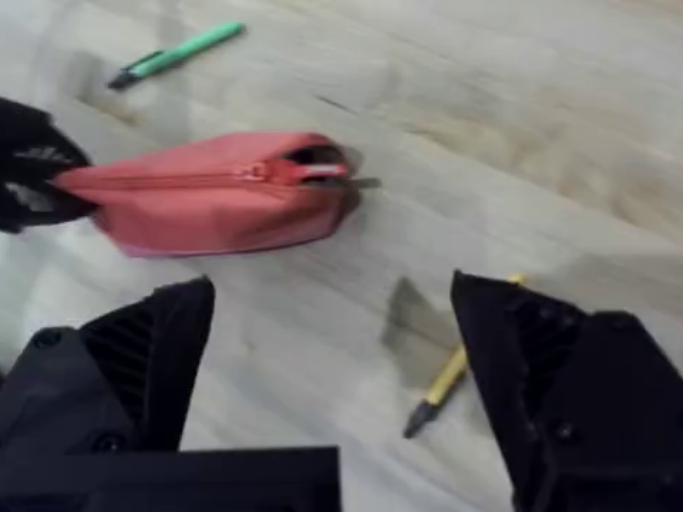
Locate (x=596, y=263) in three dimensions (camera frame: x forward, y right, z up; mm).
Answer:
(351, 170, -5)

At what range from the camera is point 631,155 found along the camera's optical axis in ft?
1.137

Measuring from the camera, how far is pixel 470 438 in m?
0.374

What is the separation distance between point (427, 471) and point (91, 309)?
336mm

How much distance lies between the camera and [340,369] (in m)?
0.407

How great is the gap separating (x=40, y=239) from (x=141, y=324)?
1.435ft

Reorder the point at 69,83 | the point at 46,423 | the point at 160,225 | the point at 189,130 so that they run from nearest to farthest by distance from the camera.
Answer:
the point at 46,423
the point at 160,225
the point at 189,130
the point at 69,83

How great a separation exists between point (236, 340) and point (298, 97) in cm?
20.9

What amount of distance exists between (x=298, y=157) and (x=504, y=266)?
16.4 centimetres

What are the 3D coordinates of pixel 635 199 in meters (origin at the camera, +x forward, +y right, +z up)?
(0.345, 0.193, 0.037)

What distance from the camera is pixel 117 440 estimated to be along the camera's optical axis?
10.8 centimetres

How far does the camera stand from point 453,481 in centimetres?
37.7

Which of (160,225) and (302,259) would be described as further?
(302,259)

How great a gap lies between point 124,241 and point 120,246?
1.6cm

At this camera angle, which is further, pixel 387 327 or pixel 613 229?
pixel 387 327

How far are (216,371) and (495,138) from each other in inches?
11.52

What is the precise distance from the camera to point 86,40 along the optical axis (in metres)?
0.499

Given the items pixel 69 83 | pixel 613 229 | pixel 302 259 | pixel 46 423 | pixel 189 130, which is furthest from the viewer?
pixel 69 83

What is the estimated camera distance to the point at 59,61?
50.9 cm

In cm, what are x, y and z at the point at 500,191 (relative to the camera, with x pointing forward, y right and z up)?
(37.2, 11.3, 4.6)

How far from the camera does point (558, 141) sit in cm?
36.1

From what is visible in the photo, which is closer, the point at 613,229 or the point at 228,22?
the point at 613,229

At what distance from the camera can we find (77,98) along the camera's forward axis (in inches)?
19.71
